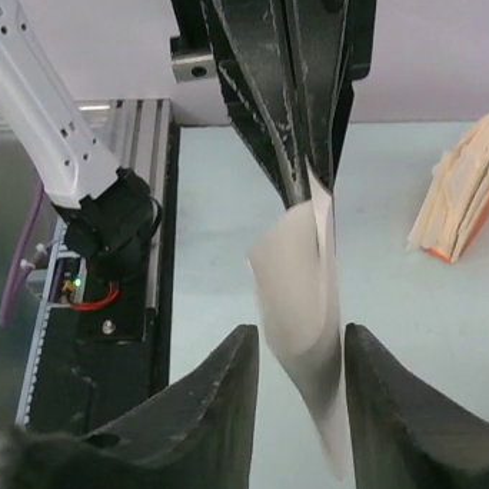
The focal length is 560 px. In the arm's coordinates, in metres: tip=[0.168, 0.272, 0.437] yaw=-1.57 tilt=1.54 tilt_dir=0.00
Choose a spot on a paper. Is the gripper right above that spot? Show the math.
Paper: pixel (293, 260)
Where the gripper would land: (300, 335)
Gap right in the picture ≈ -0.003 m
Gap up in the picture ≈ 0.010 m
Picture right, in the arm's axes = (cos(yaw), sin(yaw)) = (cos(-1.57), sin(-1.57)) = (0.001, -1.000)
Picture up, in the arm's axes = (-sin(yaw), cos(yaw)) = (1.000, 0.001)
Move = gap right × picture right + gap up × picture up = -0.003 × (0.001, -1.000) + 0.010 × (1.000, 0.001) = (0.010, 0.003) m
New position = tip + move = (0.168, 0.272) + (0.010, 0.003) = (0.178, 0.275) m
Distance to move = √(0.010² + 0.003²) = 0.010 m
Lined up (within 0.02 m)? 0.010 < 0.02, so yes
